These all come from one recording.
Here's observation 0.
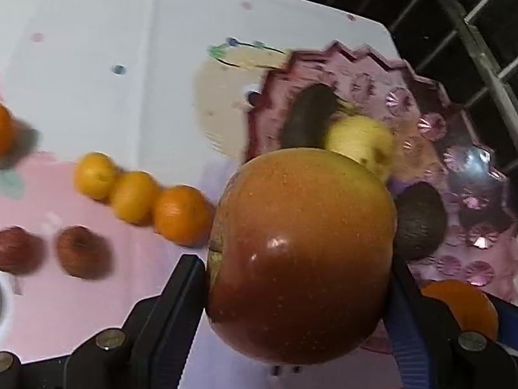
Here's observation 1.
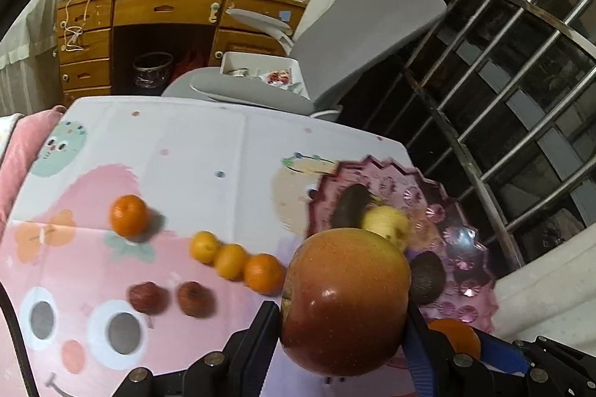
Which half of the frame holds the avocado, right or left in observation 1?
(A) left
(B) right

(B) right

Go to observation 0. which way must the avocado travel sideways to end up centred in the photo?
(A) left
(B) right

(A) left

